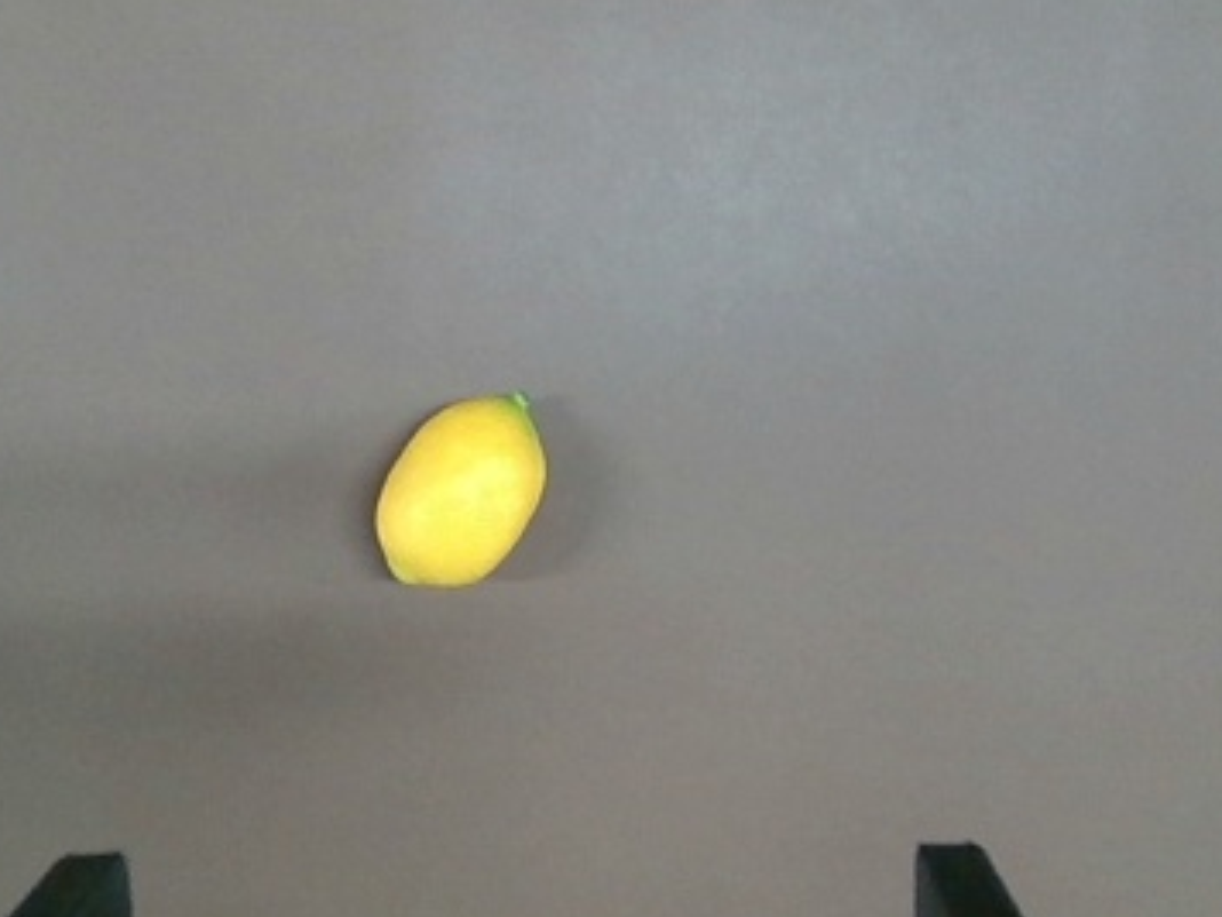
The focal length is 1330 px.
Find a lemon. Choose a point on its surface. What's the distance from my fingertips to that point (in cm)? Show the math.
Where the fingertips would meet: at (528, 867), depth ≈ 16.4 cm
Lemon: at (465, 482), depth ≈ 54.5 cm
Ahead = object depth − fingertip depth = 54.5 − 16.4 = 38.1 cm
Right of the fingertips ≈ -5.1 cm
Down from the fingertips ≈ -1.9 cm
Distance = √(ahead² + right² + down²) = √(38.1² + (-5.1)² + (-1.9)²) = 38.5 cm
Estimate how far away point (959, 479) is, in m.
0.617
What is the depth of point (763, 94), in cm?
59.7
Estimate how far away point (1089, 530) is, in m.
0.622
